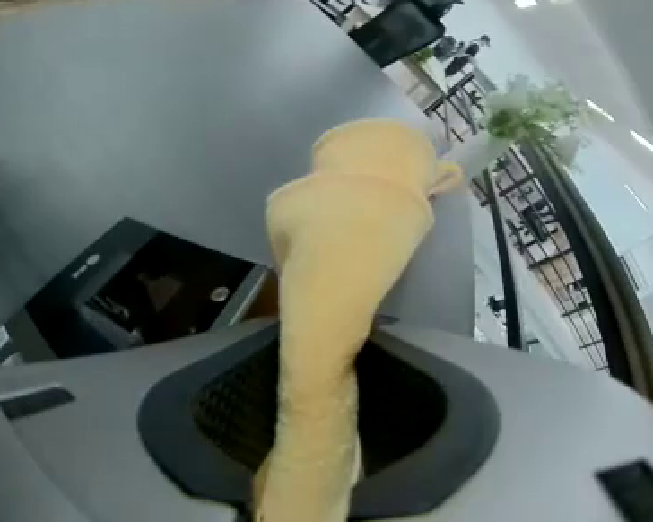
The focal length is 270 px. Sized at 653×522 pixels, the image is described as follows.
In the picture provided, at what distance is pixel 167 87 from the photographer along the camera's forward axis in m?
0.245

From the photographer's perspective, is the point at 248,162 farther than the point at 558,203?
No

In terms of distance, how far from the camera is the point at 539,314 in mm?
3243

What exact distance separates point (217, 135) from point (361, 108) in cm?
37.1

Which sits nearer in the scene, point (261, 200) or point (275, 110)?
point (261, 200)

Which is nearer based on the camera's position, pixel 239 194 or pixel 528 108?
pixel 239 194

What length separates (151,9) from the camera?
0.246m

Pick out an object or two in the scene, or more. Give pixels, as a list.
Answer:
- yellow cloth [332,266]

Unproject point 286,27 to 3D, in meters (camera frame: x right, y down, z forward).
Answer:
(-0.094, -0.520, 0.460)

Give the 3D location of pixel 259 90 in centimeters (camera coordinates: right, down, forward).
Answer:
(-10.3, -24.8, 34.0)

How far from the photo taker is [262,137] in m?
0.316

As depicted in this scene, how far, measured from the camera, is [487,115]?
368 mm

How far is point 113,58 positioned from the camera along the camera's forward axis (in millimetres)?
203

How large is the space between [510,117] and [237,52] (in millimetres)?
460

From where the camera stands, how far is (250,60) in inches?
13.77

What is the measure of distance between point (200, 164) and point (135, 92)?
11.5cm

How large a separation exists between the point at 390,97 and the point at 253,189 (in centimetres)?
58.7

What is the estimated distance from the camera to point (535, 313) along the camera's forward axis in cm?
317.3
